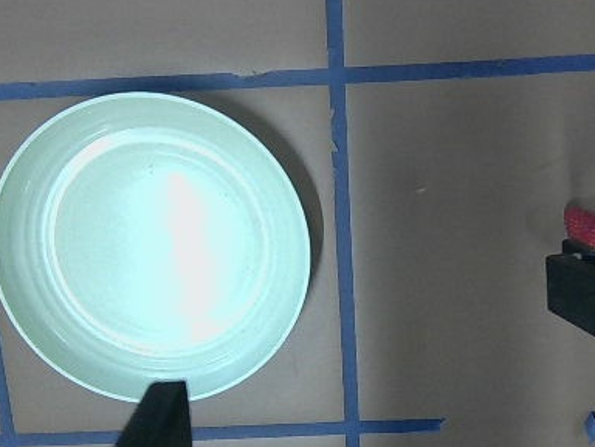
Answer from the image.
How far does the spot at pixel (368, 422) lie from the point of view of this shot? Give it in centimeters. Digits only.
49.3
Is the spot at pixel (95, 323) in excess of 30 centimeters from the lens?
yes
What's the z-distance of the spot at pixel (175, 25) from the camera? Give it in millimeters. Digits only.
444
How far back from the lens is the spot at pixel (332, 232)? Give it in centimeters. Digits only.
46.4
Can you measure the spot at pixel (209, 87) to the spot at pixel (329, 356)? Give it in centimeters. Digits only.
19.0
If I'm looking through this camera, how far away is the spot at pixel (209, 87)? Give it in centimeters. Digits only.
45.0
